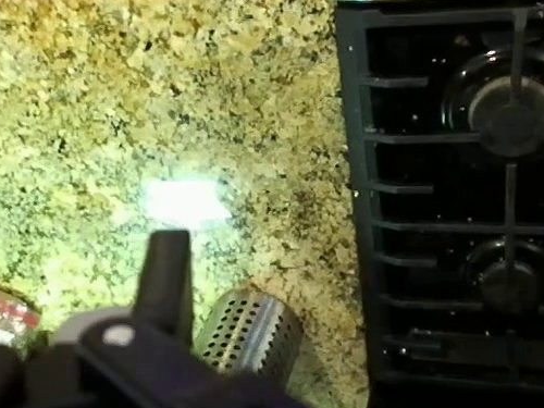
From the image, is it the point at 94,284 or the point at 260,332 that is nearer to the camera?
the point at 260,332

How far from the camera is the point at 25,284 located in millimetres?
1057

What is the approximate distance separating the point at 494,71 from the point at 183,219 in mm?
387

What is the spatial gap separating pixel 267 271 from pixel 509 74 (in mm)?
359

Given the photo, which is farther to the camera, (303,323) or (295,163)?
(303,323)

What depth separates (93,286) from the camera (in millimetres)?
1026

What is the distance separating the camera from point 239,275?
3.125 ft

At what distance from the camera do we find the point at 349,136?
2.637 ft

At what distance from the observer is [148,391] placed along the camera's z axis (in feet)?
0.337

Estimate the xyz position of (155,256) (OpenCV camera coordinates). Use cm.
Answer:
(-2.2, 1.0, 14.7)

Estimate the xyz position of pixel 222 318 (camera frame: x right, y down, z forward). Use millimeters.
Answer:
(-58, 133, 928)

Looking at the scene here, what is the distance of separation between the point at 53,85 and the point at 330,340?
0.439 metres

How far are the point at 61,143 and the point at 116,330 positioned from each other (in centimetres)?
84.1

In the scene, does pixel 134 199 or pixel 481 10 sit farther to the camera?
pixel 134 199

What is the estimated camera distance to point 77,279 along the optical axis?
1026 millimetres

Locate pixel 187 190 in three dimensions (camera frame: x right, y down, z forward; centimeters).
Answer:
(-9.6, -1.5, 90.8)

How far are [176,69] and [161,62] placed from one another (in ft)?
0.057

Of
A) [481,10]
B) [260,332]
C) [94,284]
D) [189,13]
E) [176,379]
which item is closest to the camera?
[176,379]

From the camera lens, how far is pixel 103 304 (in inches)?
40.84

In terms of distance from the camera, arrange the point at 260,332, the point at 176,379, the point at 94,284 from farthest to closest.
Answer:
the point at 94,284
the point at 260,332
the point at 176,379

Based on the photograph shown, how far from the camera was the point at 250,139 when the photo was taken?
2.788 feet

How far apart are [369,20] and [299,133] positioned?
0.496 ft

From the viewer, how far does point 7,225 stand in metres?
1.013
